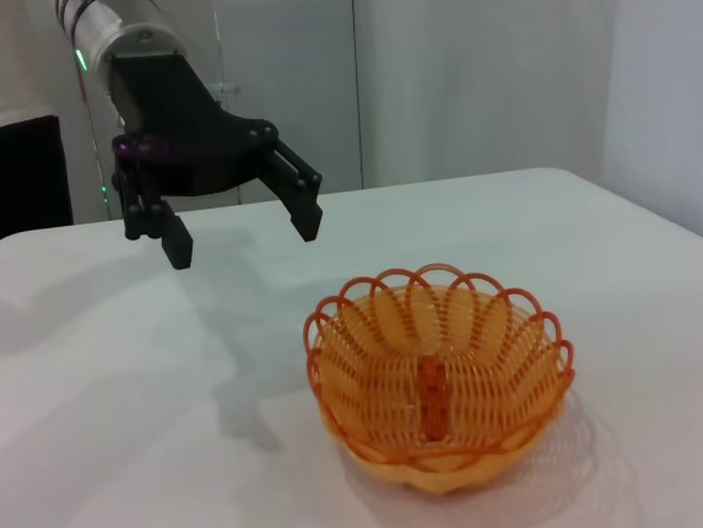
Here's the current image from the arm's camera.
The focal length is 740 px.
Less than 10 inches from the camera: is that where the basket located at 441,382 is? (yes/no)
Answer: No.
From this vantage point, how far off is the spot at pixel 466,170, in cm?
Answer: Roughly 127.3 centimeters from the viewpoint.
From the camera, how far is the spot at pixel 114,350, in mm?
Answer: That's 499 millimeters.
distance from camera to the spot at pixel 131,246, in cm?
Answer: It's 66.5 centimeters away.
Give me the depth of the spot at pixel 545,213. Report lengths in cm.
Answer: 72.4 centimeters or so.
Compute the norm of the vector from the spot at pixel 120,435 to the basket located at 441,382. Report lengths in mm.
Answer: I get 183 millimeters.
